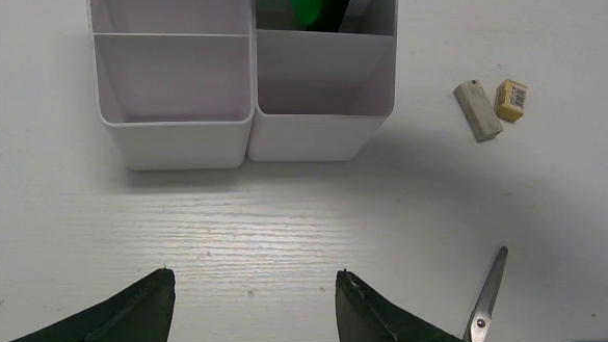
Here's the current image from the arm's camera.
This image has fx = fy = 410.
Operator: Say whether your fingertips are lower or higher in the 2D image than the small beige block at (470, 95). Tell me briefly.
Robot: In the 2D image, the fingertips appear lower than the small beige block at (470, 95).
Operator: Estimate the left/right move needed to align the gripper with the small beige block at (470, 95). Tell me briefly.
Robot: Roughly 18.5 centimetres to the right for the small beige block at (470, 95).
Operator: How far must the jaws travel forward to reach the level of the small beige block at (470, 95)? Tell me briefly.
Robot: Approx. 24.5 centimetres.
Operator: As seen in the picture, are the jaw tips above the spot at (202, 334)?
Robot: Yes.
